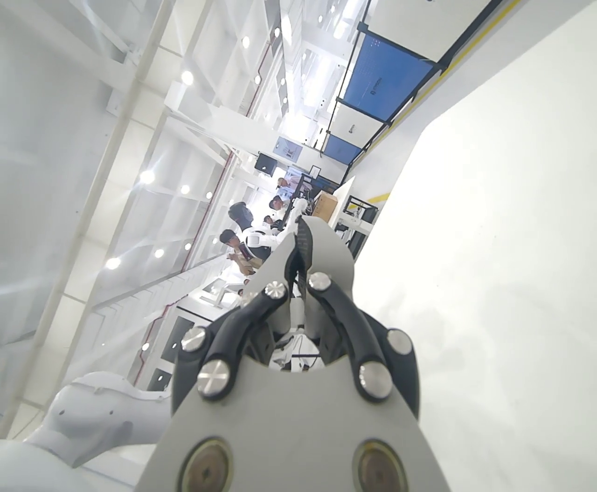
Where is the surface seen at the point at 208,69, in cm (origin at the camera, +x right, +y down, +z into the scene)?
(-150.5, -267.3, 335.2)

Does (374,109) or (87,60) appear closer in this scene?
(87,60)

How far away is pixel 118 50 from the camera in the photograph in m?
2.38

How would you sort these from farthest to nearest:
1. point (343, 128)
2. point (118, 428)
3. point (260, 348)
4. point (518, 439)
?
point (343, 128) > point (118, 428) > point (518, 439) > point (260, 348)

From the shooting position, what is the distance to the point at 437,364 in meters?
0.24

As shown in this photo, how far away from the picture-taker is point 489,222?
25.8cm

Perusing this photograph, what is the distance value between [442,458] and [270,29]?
584.0cm

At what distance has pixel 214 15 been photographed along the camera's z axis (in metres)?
3.08

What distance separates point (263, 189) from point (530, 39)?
457.4cm

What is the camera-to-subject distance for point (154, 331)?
4585mm

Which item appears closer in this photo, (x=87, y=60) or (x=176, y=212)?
(x=87, y=60)

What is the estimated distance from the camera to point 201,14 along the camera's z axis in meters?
2.54

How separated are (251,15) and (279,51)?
30.72 inches

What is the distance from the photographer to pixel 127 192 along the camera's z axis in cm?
264.2

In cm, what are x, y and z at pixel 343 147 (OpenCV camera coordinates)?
(89.5, -184.1, 444.5)

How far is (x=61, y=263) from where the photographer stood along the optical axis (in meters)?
2.55

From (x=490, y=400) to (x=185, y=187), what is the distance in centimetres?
482.2

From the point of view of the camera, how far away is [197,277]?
5.29 metres

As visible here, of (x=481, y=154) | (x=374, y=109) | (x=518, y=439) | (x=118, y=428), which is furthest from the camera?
(x=374, y=109)

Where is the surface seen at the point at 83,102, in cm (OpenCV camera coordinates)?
(-242.7, -147.5, 227.3)

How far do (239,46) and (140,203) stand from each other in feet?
10.50

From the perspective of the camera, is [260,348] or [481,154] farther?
[481,154]

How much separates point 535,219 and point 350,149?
460.7cm
